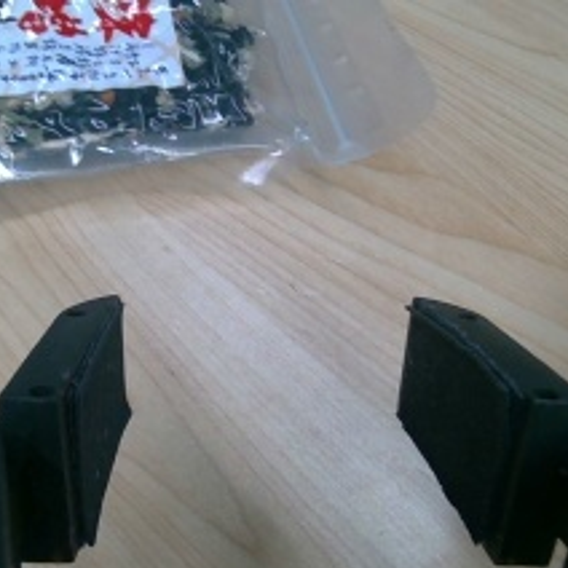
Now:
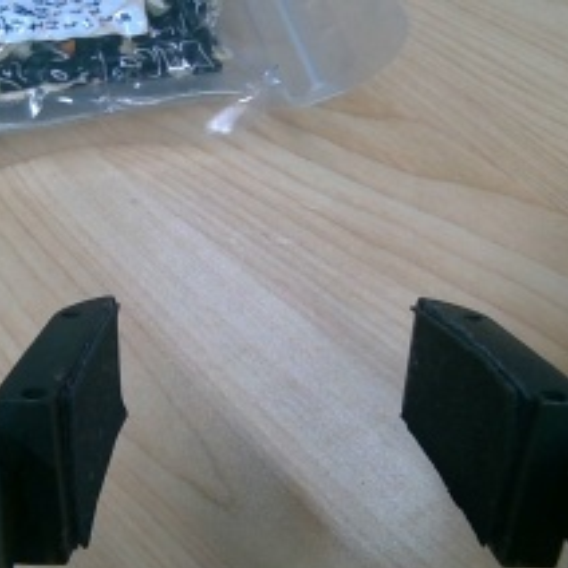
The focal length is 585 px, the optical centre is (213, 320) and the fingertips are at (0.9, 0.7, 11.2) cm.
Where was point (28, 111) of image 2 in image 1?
[69, 159]
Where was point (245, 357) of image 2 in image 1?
[271, 406]
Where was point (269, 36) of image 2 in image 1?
[298, 92]
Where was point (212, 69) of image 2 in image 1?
[244, 122]
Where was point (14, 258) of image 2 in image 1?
[52, 301]
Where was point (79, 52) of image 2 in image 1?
[118, 102]
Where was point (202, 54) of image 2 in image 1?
[234, 108]
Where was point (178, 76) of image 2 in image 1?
[211, 128]
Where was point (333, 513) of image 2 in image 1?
[352, 561]
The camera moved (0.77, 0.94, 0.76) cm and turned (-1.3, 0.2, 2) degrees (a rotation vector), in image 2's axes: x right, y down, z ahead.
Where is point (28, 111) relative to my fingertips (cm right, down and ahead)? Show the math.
Match in image 1: (69, 159)
Lens distortion: small
Without the rotation = (69, 159) rotated by (1.3, -0.2, -2) degrees = (60, 150)
Disparity in y = 150 − 111 = 39 px
Pixels from centre = 150 − 320 = -170 px
Depth = (focal length × move down − pixels from centre × move ahead) / disparity = (585 × 0.94 − (-170) × 0.76) / 39 = (549.9 − (-129.2)) / 39 = 679.1 / 39 = 17.4 cm
Right of the camera = (x − centre x) × depth / focal length = (28 − 213) × 17.4 / 585 = -5.5 cm
Down from the camera = (y − centre y) × depth / focal length = (111 − 320) × 17.4 / 585 = -6.2 cm
Offset = (right, down, depth) − fingertips = (-5.5, -6.2, 17.4) − (0.9, 0.7, 11.2) = (-6.4, -6.9, 6.2) cm
Is that point where the fingertips would close? no
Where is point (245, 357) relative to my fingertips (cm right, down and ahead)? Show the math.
Match in image 1: (271, 406)
Lens distortion: small
Without the rotation = (271, 406) rotated by (1.3, -0.2, -2) degrees = (271, 390)
Disparity in y = 390 − 357 = 33 px
Pixels from centre = 390 − 320 = 70 px
Depth = (focal length × move down − pixels from centre × move ahead) / disparity = (585 × 0.94 − 70 × 0.76) / 33 = (549.9 − 53.2) / 33 = 496.7 / 33 = 15.1 cm
Right of the camera = (x − centre x) × depth / focal length = (245 − 213) × 15.1 / 585 = 0.8 cm
Down from the camera = (y − centre y) × depth / focal length = (357 − 320) × 15.1 / 585 = 1.0 cm
Offset = (right, down, depth) − fingertips = (0.8, 1.0, 15.1) − (0.9, 0.7, 11.2) = (-0.1, 0.3, 3.9) cm
Is that point where the fingertips would close? no
